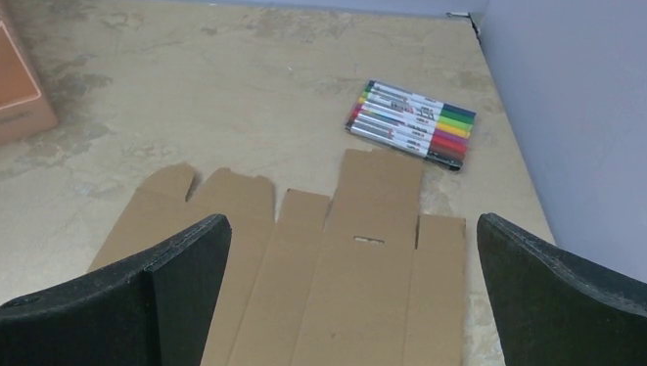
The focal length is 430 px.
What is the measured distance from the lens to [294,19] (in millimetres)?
636

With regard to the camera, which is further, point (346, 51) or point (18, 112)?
point (346, 51)

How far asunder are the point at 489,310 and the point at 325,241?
6.64 inches

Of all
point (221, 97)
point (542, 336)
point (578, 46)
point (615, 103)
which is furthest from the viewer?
point (221, 97)

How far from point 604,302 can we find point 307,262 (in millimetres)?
345

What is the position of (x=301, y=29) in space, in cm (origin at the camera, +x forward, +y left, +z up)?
(62.2, 3.1, 22.4)

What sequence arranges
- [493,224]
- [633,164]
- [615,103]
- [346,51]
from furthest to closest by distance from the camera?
[346,51] > [615,103] > [633,164] > [493,224]

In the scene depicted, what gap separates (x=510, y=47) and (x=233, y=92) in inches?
15.69

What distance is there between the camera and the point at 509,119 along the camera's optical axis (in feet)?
1.93

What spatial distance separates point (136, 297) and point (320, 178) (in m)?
0.38

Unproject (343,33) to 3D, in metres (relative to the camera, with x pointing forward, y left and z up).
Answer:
(0.623, -0.030, 0.220)

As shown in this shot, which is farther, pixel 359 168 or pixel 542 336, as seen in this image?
pixel 359 168

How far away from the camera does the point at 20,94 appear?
49.7cm

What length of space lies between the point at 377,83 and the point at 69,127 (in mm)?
360

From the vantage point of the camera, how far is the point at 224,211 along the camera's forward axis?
43.4 centimetres

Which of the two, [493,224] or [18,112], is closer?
[493,224]

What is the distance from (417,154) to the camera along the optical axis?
485 millimetres

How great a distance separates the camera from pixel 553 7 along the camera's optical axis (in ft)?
1.62

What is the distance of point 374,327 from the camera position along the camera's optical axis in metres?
0.37

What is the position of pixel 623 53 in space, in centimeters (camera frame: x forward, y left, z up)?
(37.5, -28.3, 12.2)

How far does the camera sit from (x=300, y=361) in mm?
354

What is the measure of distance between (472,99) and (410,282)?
11.23 inches

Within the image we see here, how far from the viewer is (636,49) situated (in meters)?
0.36
